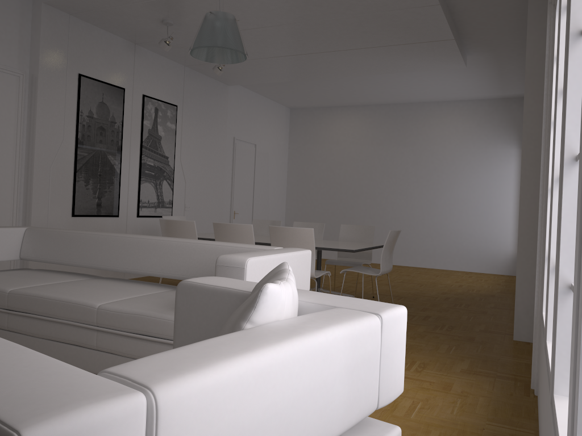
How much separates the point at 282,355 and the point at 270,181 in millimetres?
10378

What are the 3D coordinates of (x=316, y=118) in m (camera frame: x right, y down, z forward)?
(0.60, -2.08, 11.72)

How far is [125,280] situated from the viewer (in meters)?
3.65

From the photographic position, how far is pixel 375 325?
1.25 m

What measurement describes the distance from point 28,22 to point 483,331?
5962mm

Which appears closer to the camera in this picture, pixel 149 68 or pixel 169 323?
pixel 169 323

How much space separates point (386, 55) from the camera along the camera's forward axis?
7082 millimetres

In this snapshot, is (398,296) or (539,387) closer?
(539,387)

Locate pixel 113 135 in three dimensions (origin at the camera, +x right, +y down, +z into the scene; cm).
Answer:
(-239, -97, 677)

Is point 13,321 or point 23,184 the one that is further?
point 23,184

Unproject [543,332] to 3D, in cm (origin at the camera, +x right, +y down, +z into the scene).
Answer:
(136, 68, 271)

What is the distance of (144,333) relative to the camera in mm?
2648

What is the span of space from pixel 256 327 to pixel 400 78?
846cm

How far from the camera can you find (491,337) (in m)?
4.64

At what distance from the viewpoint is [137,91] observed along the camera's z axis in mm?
7167

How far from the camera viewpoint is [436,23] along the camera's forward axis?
5.83m

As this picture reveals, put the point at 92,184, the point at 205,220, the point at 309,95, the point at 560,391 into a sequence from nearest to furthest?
1. the point at 560,391
2. the point at 92,184
3. the point at 205,220
4. the point at 309,95

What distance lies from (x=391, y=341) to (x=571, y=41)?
3.73ft

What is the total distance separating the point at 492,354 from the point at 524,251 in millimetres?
1049

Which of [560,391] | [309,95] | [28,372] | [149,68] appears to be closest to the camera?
[28,372]

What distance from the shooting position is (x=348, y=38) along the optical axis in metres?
6.48

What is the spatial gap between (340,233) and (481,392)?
3.71 m

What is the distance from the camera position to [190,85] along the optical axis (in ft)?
27.1
